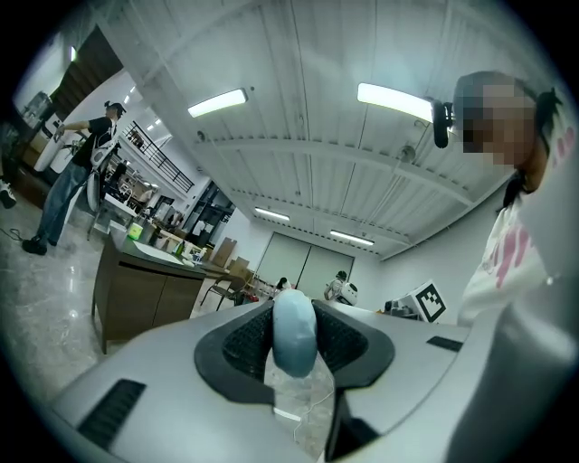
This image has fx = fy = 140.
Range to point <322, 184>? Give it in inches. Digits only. 101.4
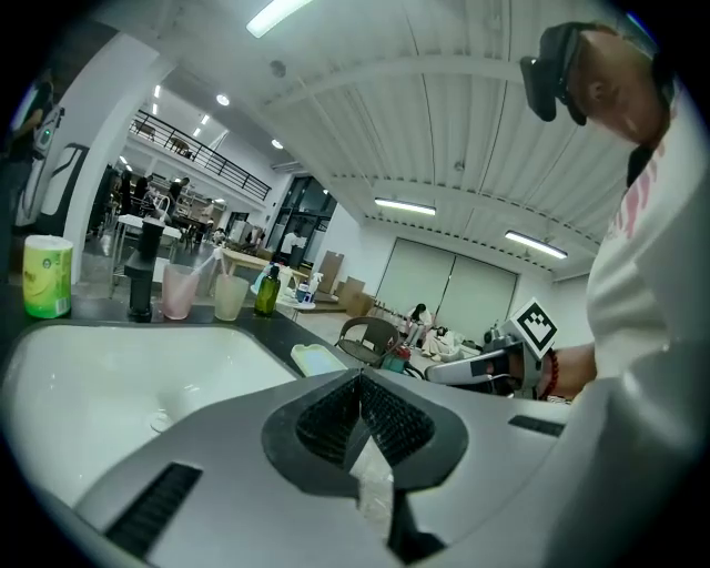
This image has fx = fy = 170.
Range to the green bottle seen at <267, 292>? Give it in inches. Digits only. 18.1
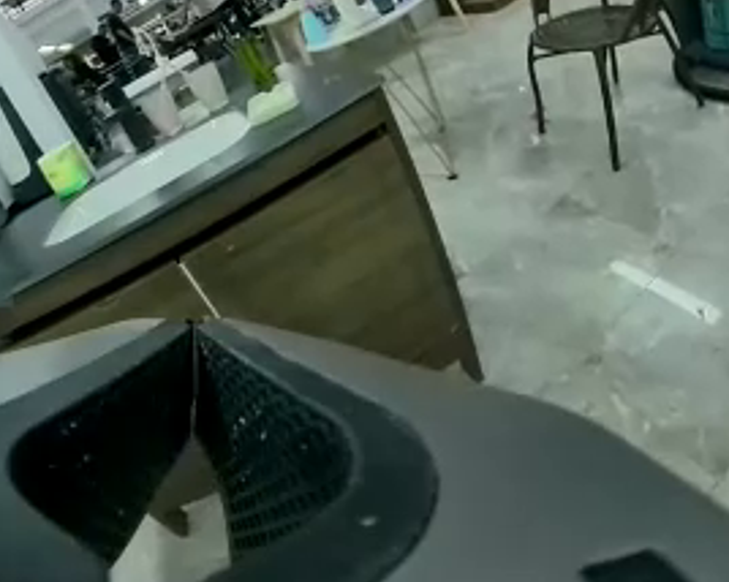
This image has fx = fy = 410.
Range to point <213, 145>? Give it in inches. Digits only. 25.1
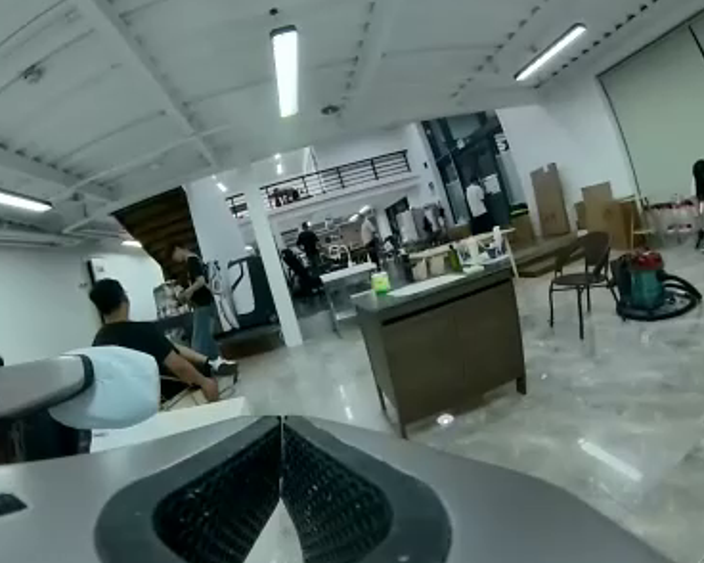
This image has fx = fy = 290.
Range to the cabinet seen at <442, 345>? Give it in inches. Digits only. 56.9
